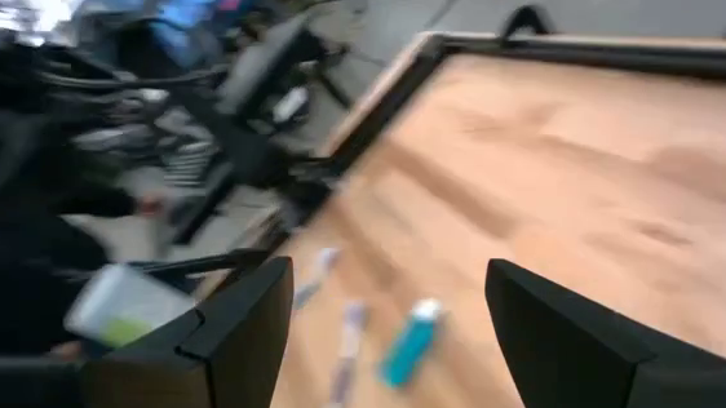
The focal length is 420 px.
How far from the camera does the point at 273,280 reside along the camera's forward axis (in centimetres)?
8.9

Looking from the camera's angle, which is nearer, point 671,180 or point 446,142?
point 671,180

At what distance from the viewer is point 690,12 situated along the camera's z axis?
59.67 inches

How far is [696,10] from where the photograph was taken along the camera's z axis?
4.912 feet

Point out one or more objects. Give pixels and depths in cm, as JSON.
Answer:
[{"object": "blue tube", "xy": [408, 344], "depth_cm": 41.9}]

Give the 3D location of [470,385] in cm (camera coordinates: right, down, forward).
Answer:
(9.3, 15.8, 36.7)

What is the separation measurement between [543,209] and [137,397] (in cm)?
42.8

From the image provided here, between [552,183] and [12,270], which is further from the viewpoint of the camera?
[12,270]

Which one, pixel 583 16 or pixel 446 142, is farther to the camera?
pixel 583 16

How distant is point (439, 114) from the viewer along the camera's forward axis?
2.138ft

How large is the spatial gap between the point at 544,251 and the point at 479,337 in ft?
0.33

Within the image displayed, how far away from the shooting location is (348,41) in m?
4.18

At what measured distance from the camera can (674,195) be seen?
1.120 ft

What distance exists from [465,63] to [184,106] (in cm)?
45.4

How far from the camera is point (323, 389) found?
19.07 inches

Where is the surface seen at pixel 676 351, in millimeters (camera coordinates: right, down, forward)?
(45, 21, 62)

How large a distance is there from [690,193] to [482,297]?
0.19m

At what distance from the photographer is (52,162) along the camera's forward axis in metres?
0.29
